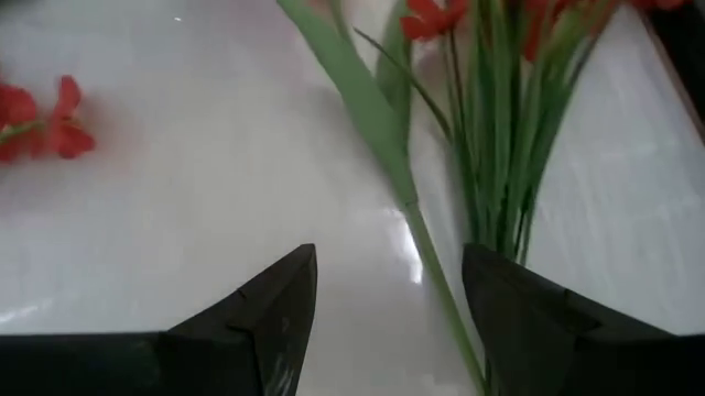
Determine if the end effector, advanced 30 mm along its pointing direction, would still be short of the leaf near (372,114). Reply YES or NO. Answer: YES.
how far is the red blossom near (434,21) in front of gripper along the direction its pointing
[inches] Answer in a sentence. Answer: Projected onto the approach axis, the distance from the fingertips to the red blossom near (434,21) comes to 3.1 in.
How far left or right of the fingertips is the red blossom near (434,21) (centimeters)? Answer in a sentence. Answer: In the left-right direction, the red blossom near (434,21) is displaced from the claw by 2.3 cm right.
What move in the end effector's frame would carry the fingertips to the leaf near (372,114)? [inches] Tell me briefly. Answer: Move 0.1 in left, 1.4 in up and 2.7 in forward.
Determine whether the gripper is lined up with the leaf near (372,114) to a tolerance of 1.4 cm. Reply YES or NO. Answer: NO.
